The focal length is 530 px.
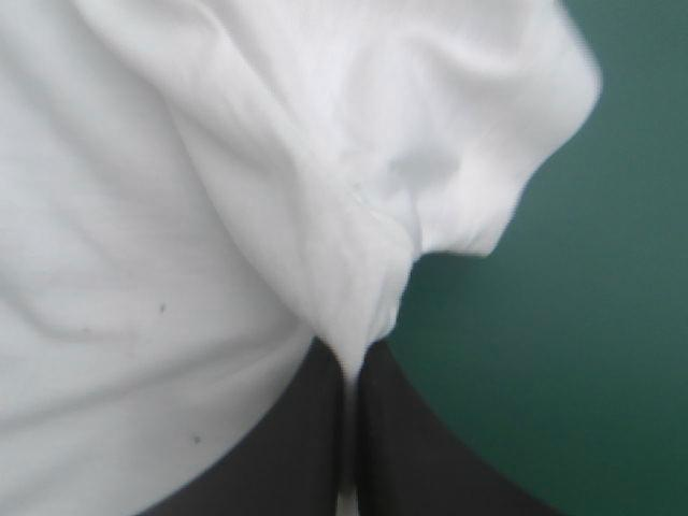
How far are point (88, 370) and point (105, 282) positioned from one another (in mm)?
26

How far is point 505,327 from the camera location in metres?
0.179

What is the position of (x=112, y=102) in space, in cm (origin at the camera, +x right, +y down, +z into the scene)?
(-6.5, -3.7, 15.0)

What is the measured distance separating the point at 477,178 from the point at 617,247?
0.055 metres

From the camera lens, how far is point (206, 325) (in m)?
0.158

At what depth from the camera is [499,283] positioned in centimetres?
17.5

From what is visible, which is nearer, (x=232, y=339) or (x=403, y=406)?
(x=403, y=406)

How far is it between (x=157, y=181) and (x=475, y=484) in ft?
0.401

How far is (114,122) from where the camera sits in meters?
0.151

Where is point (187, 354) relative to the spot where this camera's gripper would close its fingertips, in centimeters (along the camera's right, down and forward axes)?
(-4.7, 0.4, 3.6)

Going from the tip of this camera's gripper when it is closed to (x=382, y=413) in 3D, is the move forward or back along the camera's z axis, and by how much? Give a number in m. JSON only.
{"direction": "back", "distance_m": 0.037}

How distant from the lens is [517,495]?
0.064m

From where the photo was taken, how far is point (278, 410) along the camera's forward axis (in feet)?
0.282

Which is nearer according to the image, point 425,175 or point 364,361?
point 364,361

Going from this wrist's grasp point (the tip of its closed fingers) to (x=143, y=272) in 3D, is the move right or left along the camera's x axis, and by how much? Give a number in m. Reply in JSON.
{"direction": "left", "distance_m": 0.060}

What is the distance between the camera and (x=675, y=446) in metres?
0.187

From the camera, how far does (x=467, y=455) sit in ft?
0.243

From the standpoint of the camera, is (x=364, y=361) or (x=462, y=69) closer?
(x=364, y=361)

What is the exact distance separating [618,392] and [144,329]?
0.514 ft

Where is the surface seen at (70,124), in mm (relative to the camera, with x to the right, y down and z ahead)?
(-77, -31, 151)

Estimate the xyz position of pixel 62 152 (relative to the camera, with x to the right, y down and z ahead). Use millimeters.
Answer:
(-80, -23, 153)

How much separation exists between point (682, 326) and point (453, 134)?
0.103 meters

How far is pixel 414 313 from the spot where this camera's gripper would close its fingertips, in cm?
6.0

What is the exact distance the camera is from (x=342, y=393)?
0.328 ft

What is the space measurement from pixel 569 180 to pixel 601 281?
36 mm
